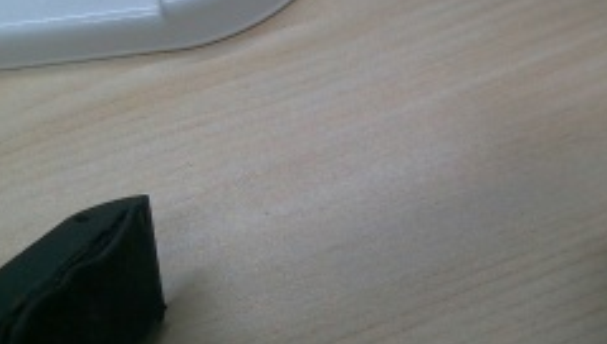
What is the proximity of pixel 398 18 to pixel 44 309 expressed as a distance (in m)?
0.100

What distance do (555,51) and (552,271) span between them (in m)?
0.054

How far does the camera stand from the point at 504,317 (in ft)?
0.317

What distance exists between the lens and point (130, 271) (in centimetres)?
8.1

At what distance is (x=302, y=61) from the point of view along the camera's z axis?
129 mm

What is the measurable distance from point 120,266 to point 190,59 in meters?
0.067

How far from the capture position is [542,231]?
0.103 m

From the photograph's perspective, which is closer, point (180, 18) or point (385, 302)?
point (385, 302)

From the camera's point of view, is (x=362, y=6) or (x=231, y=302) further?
(x=362, y=6)

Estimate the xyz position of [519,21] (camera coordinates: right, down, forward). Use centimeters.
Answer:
(5.2, -3.6, 12.8)

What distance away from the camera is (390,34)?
130 mm

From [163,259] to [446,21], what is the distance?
0.084m

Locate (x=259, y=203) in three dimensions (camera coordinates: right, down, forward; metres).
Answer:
(-0.009, 0.007, 0.114)

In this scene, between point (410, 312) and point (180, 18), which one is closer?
point (410, 312)

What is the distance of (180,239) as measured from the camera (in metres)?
0.112

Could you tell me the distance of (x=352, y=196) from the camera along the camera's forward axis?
0.367 ft

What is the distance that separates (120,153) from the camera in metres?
0.123

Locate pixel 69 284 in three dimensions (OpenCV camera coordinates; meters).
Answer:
(-0.028, 0.014, 0.069)

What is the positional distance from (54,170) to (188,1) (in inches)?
1.84

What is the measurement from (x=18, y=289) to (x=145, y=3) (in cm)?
8.1

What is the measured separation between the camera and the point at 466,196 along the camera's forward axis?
0.109 metres
